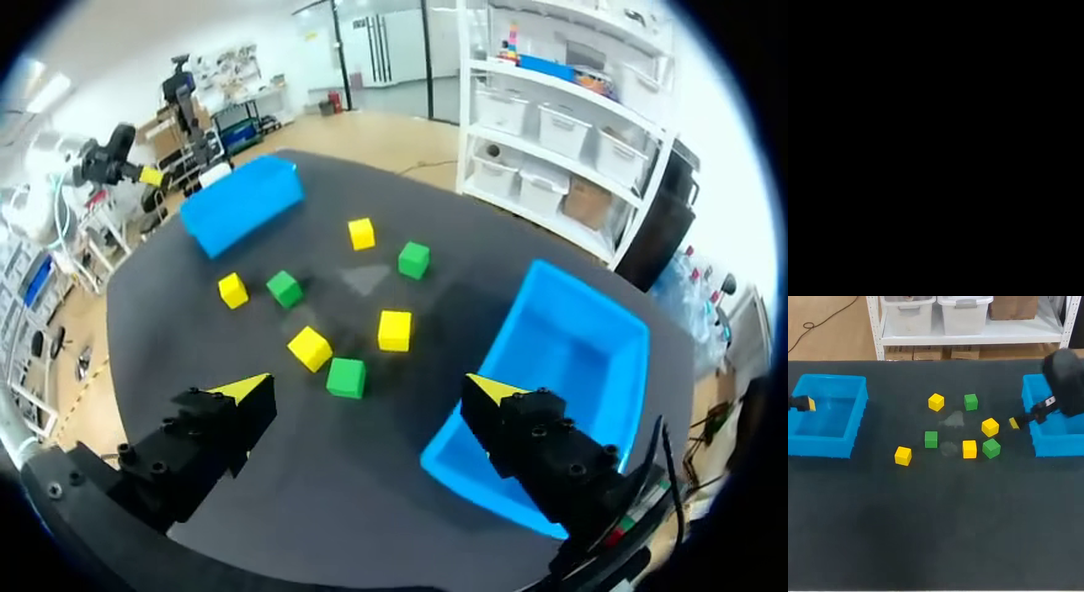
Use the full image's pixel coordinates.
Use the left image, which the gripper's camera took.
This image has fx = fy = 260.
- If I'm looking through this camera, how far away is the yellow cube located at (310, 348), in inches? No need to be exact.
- 10 in.
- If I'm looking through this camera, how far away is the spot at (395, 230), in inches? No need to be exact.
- 15 in.
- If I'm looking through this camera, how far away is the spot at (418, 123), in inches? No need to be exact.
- 112 in.
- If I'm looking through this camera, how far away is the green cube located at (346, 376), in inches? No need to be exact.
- 9 in.
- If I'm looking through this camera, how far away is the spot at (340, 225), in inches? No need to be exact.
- 16 in.
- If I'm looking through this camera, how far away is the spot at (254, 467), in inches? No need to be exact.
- 8 in.
